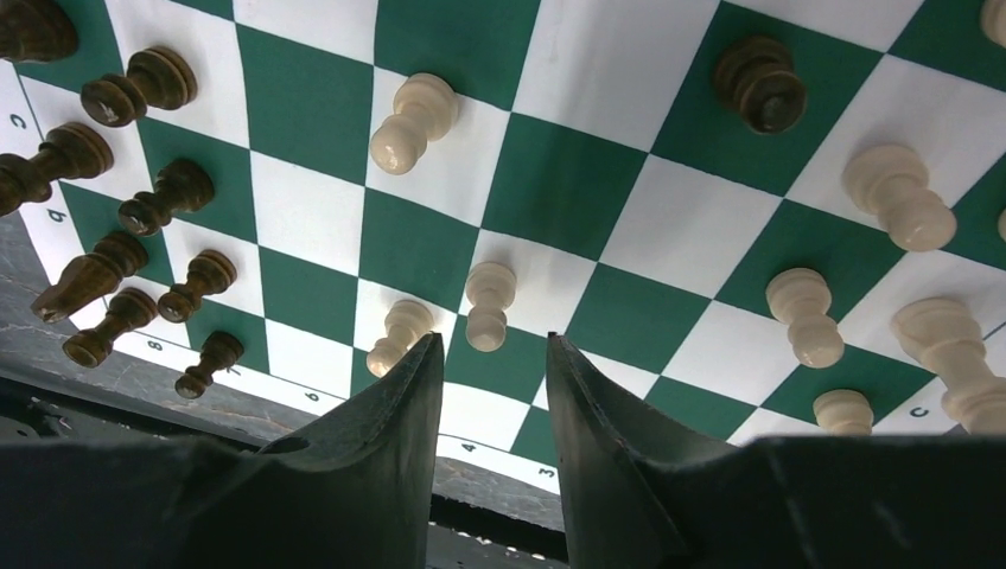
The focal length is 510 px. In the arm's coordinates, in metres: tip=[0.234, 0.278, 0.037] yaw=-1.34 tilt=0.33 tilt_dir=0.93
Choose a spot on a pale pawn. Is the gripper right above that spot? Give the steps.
Pale pawn: at (488, 306)
Where the gripper would land: (493, 346)
Offset right in the image ~ -0.004 m
Offset up in the image ~ 0.006 m
Image right, in the arm's axes = (cos(yaw), sin(yaw)) = (cos(-1.34), sin(-1.34)) = (0.229, -0.973)
Image up, in the arm's axes = (-sin(yaw), cos(yaw)) = (0.973, 0.229)
Move = offset right * image right + offset up * image up = -0.004 * (0.229, -0.973) + 0.006 * (0.973, 0.229) = (0.005, 0.005) m
Target = tip + move = (0.234, 0.278) + (0.005, 0.005) = (0.239, 0.283) m
Distance to move = sqrt(0.005**2 + 0.005**2) = 0.007 m
Lined up (within 0.02 m)? 0.007 < 0.02, so yes
